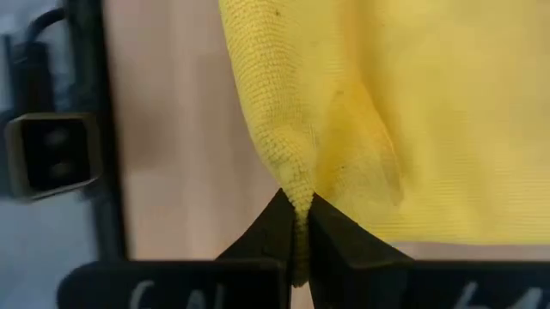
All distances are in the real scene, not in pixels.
point-to-point distance point x=142, y=239–point x=106, y=200: 3.6 cm
point-to-point distance point x=499, y=234–point x=117, y=95: 22.9 cm
point-to-point distance point x=371, y=118–point x=424, y=99: 2.7 cm
range delta point x=117, y=95 minus point x=424, y=99: 4.7 cm
